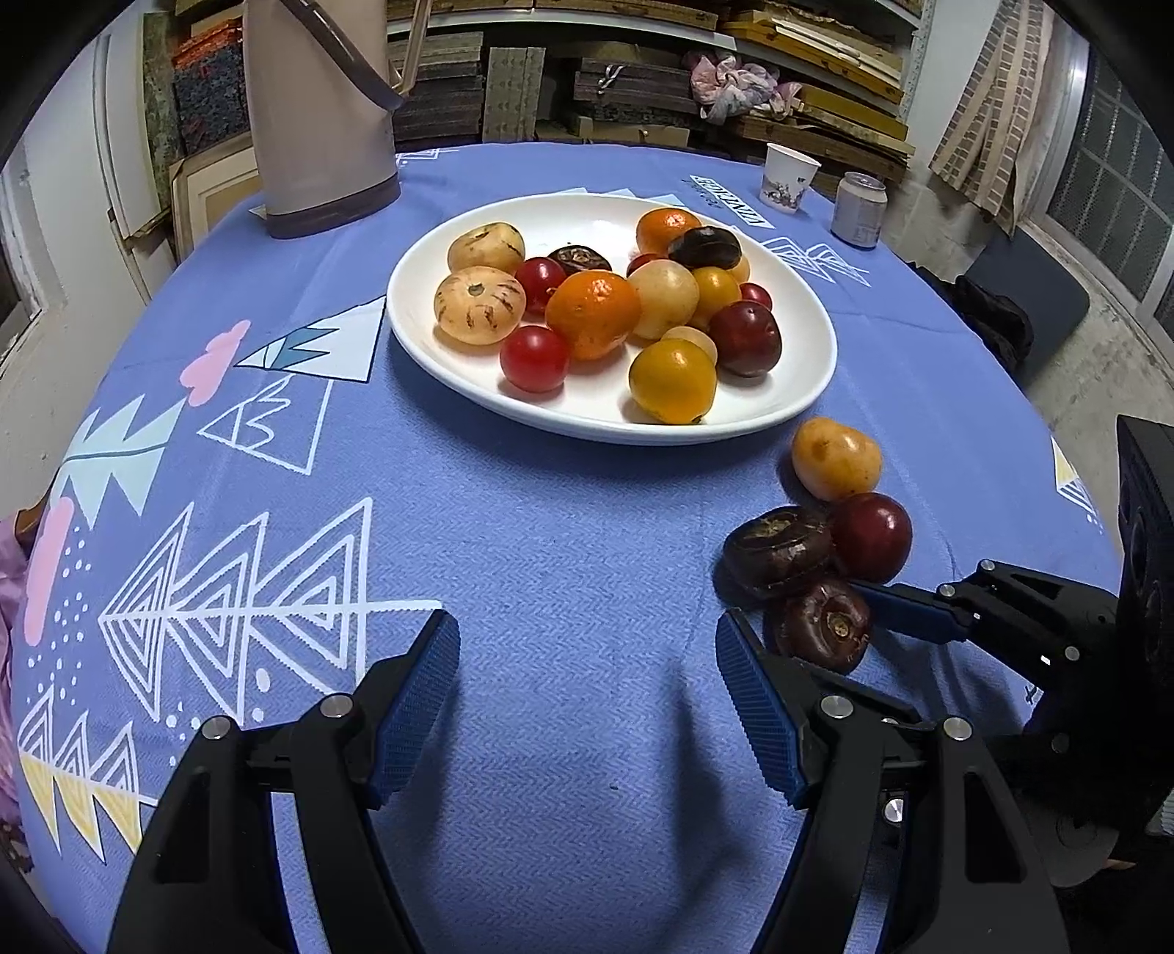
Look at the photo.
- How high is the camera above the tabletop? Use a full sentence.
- The camera is 15.4cm above the tabletop.
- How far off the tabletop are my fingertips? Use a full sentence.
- The fingertips are 2.6cm off the tabletop.
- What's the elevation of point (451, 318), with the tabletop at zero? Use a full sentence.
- Measured up from the tabletop, point (451, 318) is at 2.9cm.
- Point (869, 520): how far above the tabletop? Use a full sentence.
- Measured up from the tabletop, point (869, 520) is at 3.0cm.
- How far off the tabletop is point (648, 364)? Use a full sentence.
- Measured up from the tabletop, point (648, 364) is at 3.7cm.
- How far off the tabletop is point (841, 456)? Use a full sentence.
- Measured up from the tabletop, point (841, 456) is at 3.1cm.
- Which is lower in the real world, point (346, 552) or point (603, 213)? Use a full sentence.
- Of point (346, 552) and point (603, 213), point (346, 552) is lower.
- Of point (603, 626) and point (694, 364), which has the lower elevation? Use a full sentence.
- The one that's lower is point (603, 626).
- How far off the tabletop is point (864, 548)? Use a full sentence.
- Point (864, 548) is 2.5cm above the tabletop.
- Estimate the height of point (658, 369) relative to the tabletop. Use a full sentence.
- Relative to the tabletop, the height of point (658, 369) is 3.7cm.
